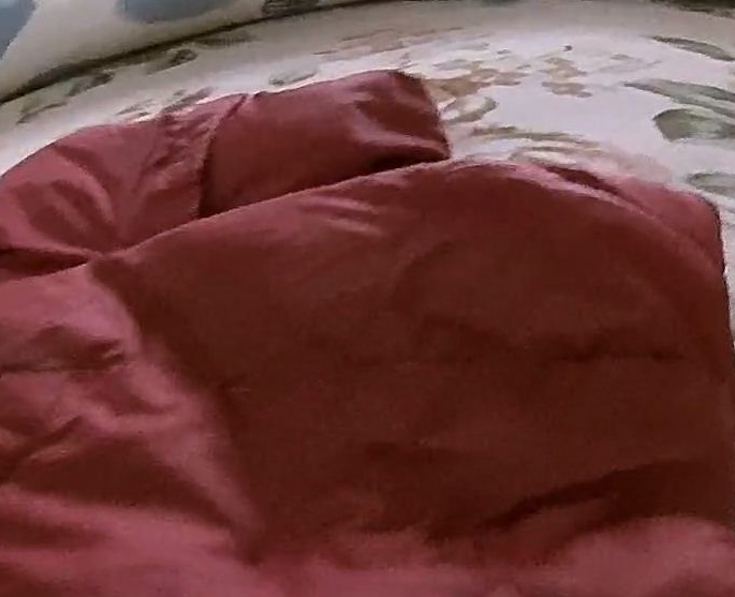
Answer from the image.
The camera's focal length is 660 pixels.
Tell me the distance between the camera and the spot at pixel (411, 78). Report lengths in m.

That's 0.327 m.

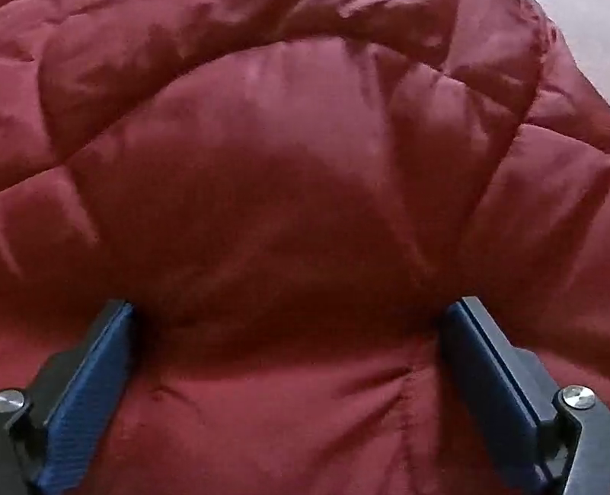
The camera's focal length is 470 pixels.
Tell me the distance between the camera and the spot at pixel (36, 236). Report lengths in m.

That's 0.112 m.

